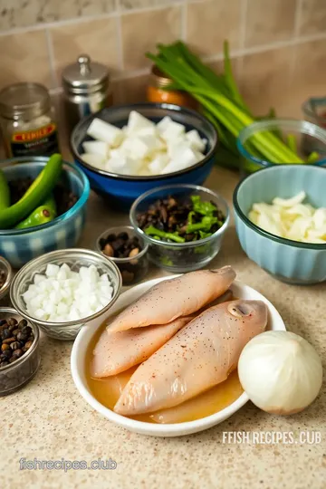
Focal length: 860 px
Would a 20 centimetres slot accommodate the glass bowl with peppercorn at (180, 225) widthwise? Reply YES or NO.
YES
Would a 30 centimetres slot accommodate the white ceramic bowl at (143, 426) widthwise? Reply YES or NO.
YES
Would a 10 centimetres slot accommodate the small glass bowl at (75, 265) widthwise? Reply YES or NO.
NO
Camera-to-blue bowl at (141, 185) range?
approximately 109 centimetres
Estimate the camera's range to the raw fish fillet at (194, 358).
approximately 89 centimetres
